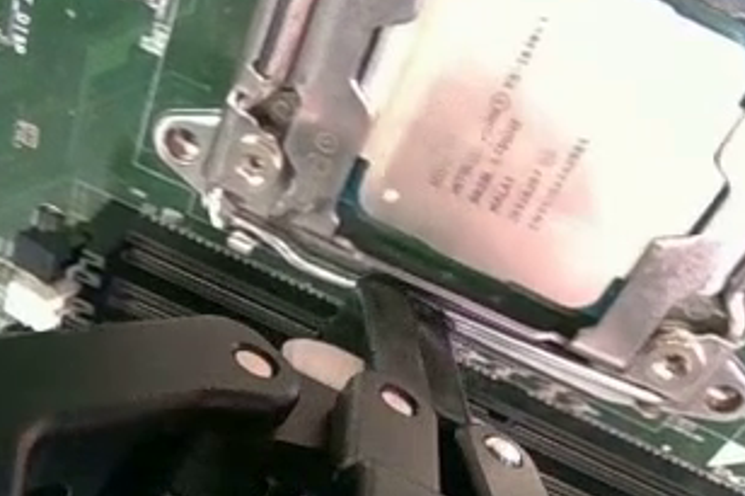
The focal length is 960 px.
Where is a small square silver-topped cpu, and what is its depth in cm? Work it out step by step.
Position in the image: (559, 112)
Opposite edges: (398, 54), (710, 204)
Size in pixels = √((710 - 398)² + (204 - 54)²) = 346 px
True size ≈ 4.6 cm
Depth = focal length × true size / size in pixels = 960 × 4.6 / 346 = 12.8 cm
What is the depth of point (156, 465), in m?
0.104
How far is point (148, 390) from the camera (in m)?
0.096
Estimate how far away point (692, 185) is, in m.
0.127
